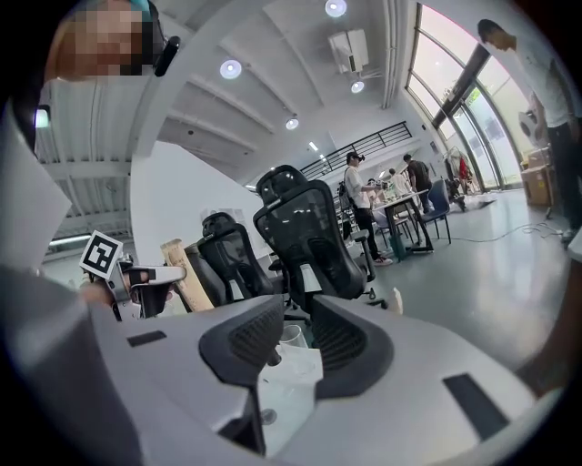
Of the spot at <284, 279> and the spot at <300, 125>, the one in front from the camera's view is the spot at <284, 279>.
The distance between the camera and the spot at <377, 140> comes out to 4.31 meters.
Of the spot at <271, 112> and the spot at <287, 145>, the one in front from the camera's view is the spot at <271, 112>.
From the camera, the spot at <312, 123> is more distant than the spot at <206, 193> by 2.25 meters.
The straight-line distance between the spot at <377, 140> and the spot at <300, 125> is 3.26 meters.
